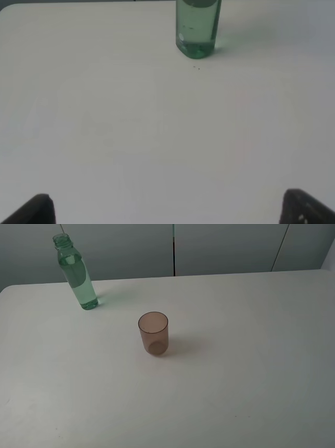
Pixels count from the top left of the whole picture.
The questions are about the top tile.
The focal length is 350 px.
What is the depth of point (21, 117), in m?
0.492
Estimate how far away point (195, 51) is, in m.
0.555
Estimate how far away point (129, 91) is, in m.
0.523
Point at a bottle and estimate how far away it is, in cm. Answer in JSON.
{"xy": [199, 20], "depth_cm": 50.6}
